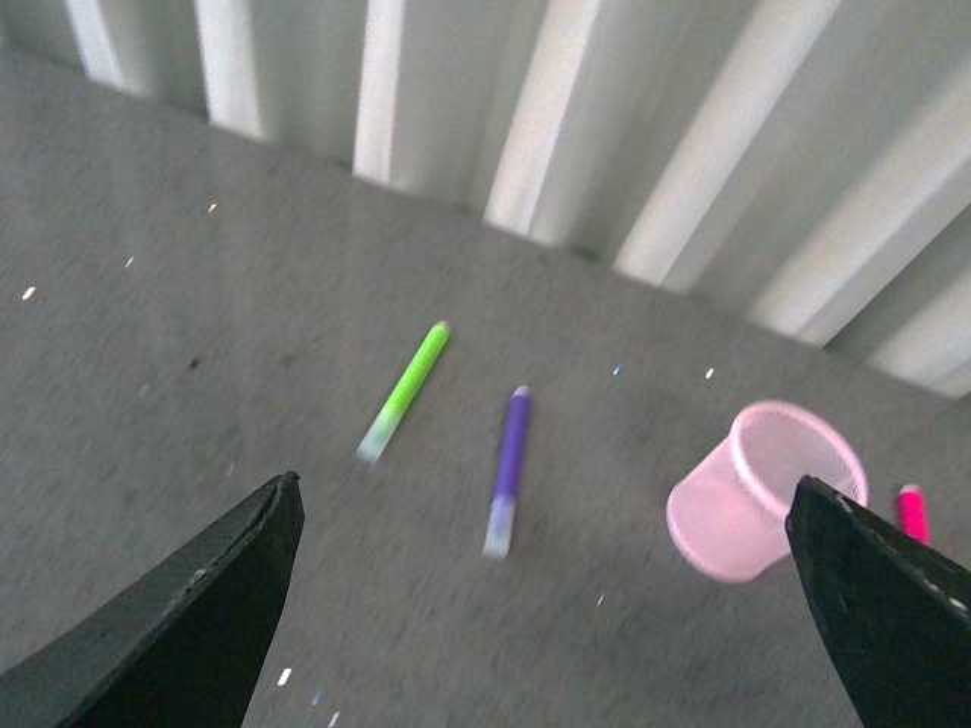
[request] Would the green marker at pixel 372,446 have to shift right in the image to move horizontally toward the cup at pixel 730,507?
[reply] yes
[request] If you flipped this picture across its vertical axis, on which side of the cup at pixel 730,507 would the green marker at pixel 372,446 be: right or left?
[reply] right
